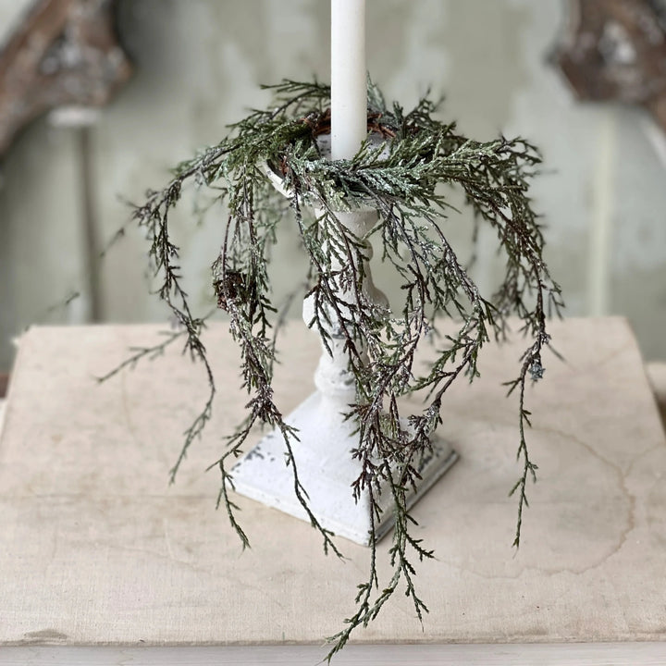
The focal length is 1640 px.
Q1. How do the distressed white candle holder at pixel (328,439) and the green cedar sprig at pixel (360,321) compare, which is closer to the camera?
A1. The green cedar sprig.

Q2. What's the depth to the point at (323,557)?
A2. ~991 millimetres.

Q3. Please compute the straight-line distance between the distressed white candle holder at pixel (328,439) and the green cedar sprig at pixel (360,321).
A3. ~162 millimetres.

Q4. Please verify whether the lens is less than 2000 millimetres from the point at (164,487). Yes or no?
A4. Yes.

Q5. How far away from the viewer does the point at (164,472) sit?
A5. ~1064 millimetres.

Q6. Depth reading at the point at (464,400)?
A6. ~1137 millimetres.

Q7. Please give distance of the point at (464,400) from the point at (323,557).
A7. ~196 millimetres.

